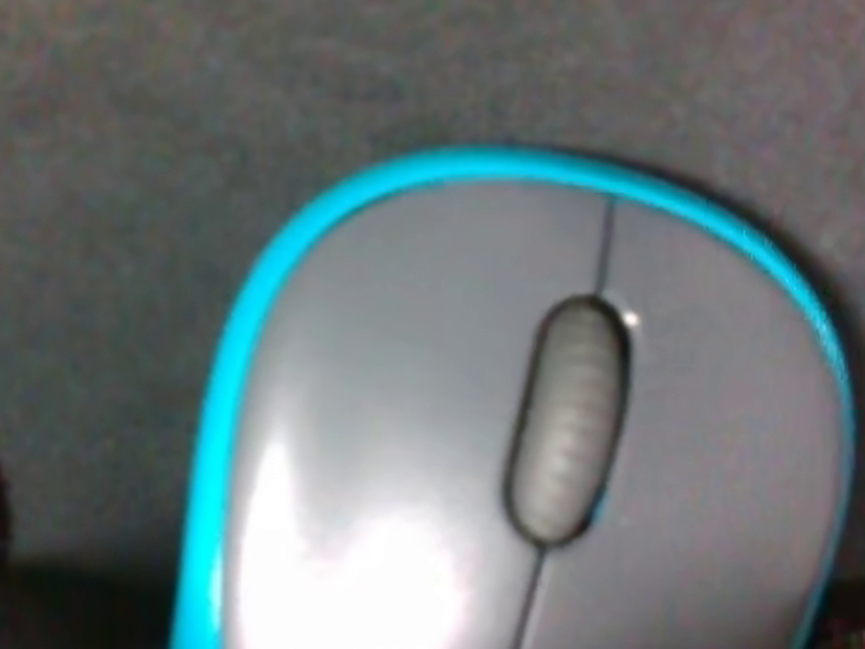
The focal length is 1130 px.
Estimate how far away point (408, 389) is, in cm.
9.9
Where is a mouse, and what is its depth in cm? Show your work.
Pixel: (522, 487)
Edges: (194, 460), (824, 581)
Apparent size = √((824 - 194)² + (581 - 460)²) = 642 px
Real size ≈ 5.7 cm
Distance from the camera = focal length × real size / apparent size = 1130 × 5.7 / 642 = 10.0 cm
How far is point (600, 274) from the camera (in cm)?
10.0
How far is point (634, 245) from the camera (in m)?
0.101
